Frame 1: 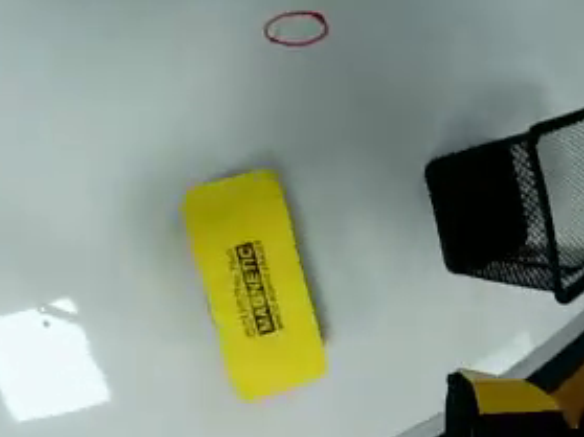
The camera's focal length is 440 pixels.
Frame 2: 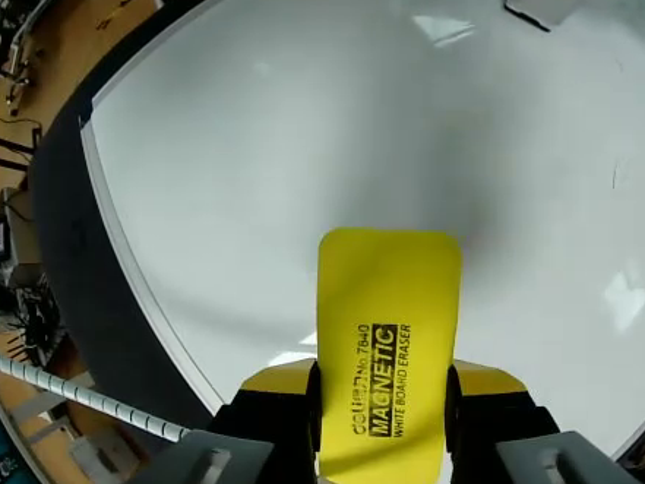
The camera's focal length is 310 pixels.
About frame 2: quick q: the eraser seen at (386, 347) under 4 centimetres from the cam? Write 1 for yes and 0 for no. 0
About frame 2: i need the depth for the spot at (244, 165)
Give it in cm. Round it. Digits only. 19
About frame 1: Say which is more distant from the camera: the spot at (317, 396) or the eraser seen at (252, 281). spot at (317, 396)
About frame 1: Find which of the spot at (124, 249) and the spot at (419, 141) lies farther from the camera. spot at (419, 141)
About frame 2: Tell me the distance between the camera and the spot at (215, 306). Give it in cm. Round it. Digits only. 19
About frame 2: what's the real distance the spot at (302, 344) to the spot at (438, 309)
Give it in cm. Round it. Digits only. 11
